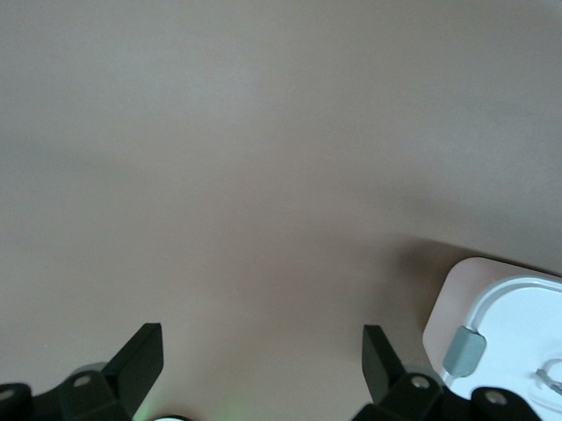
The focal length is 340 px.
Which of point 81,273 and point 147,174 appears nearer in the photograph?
point 147,174

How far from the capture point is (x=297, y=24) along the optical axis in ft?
1.59

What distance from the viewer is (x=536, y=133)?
1.653 ft

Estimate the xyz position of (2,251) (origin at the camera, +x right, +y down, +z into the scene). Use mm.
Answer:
(-496, 65, 594)

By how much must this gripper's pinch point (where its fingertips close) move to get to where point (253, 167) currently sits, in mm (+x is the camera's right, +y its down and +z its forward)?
(-38, -135, 373)

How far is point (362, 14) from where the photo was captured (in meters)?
0.48

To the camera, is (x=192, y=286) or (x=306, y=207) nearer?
(x=306, y=207)

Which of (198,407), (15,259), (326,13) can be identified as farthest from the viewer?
(198,407)

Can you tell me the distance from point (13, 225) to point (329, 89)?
0.58 metres

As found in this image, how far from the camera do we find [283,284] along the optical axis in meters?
0.58

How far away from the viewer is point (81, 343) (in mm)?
632

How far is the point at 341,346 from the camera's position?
60.6 cm

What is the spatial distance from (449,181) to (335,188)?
0.18 m

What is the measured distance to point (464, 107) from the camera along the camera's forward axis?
500 millimetres

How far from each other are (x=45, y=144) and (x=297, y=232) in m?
0.43

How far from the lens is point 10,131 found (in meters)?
0.54

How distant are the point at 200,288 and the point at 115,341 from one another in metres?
0.20

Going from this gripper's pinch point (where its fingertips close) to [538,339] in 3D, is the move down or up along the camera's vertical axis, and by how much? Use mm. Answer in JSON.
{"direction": "down", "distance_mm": 95}

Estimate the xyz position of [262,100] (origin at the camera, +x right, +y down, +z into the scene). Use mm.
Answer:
(-31, -172, 512)

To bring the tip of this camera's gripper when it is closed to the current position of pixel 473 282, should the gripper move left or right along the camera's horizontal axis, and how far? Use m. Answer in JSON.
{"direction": "right", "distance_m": 0.270}

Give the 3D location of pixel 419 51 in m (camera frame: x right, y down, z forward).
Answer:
(0.195, -0.234, 0.485)

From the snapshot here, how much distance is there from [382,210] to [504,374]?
10.65 inches

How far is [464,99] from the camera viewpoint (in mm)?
497

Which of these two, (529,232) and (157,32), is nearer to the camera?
(157,32)

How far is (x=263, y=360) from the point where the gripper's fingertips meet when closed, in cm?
50.0

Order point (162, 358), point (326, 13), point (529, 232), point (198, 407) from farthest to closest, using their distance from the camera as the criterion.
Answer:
point (198, 407) → point (529, 232) → point (326, 13) → point (162, 358)

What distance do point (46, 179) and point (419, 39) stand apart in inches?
24.45
